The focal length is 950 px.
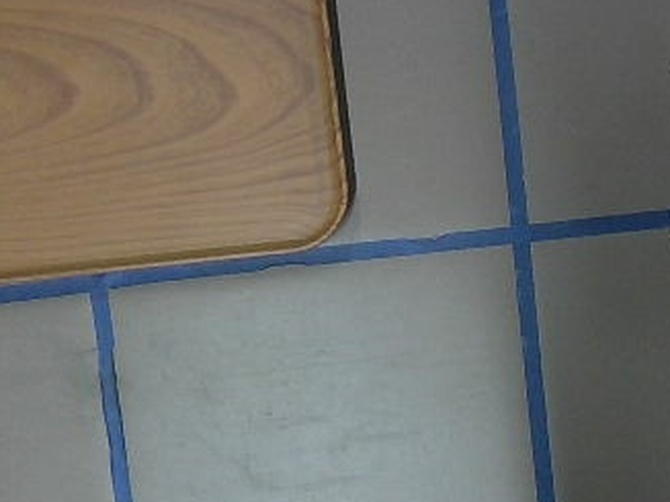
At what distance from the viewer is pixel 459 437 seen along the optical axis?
528 mm

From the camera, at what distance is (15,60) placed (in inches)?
22.20

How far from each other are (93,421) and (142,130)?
168 millimetres

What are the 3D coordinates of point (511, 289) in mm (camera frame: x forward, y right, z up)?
(525, 99, -21)

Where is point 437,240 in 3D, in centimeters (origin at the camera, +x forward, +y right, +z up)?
(53.1, 5.7, 0.6)

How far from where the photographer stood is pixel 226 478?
0.546 meters

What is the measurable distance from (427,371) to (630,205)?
0.481 feet

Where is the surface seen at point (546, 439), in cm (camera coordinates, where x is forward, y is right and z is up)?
(52.1, 11.9, -10.6)

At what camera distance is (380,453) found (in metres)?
0.534

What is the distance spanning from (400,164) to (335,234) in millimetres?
54

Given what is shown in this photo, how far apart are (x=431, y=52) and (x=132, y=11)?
0.167 m

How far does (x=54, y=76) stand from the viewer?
0.561 meters

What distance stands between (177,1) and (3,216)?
0.156 meters

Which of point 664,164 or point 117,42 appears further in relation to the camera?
point 117,42

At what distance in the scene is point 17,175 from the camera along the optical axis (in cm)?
56.3

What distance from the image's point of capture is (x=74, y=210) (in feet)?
1.832

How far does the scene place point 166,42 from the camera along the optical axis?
55.2cm

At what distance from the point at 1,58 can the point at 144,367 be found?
7.47 inches

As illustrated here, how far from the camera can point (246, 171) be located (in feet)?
1.788

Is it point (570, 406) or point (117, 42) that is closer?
point (570, 406)
